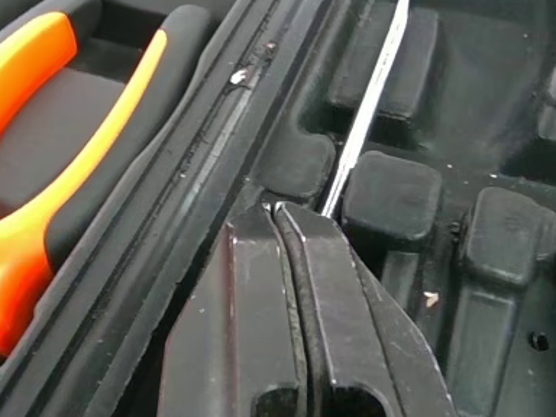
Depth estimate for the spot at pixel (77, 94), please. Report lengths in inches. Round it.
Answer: 5 inches
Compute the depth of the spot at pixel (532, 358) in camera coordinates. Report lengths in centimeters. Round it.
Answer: 11 centimeters
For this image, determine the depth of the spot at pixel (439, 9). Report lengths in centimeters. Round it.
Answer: 17 centimeters
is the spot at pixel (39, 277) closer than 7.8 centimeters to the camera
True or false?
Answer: False
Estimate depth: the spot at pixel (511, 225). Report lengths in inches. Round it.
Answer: 4 inches
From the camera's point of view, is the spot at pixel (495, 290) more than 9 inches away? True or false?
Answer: False
